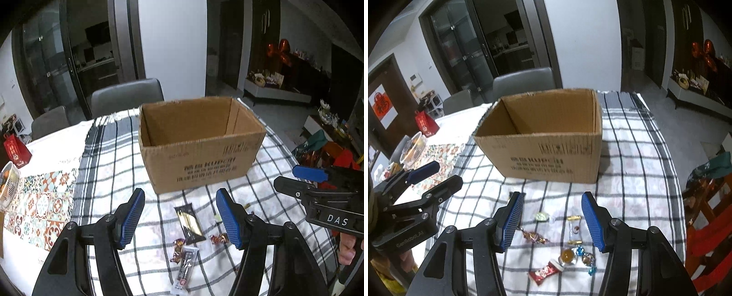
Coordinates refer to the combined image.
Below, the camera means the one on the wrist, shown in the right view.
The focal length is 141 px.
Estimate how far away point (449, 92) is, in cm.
146.0
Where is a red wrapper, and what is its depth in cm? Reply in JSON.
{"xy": [544, 272], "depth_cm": 18.9}
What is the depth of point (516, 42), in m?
2.623
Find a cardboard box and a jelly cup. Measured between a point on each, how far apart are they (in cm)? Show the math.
Cardboard box: pixel (550, 157), depth ≈ 24.0 cm
Jelly cup: pixel (567, 256), depth ≈ 20.8 cm
Gap in the image plane ≈ 18.2 cm
Depth gap = 24.0 − 20.8 = 3.2 cm
Total distance = √(gap in the image plane² + depth gap²) = √(18.2² + 3.2²) = 18.5 cm
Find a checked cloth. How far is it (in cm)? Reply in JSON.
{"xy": [629, 159], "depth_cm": 31.6}
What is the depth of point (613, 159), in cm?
32.8
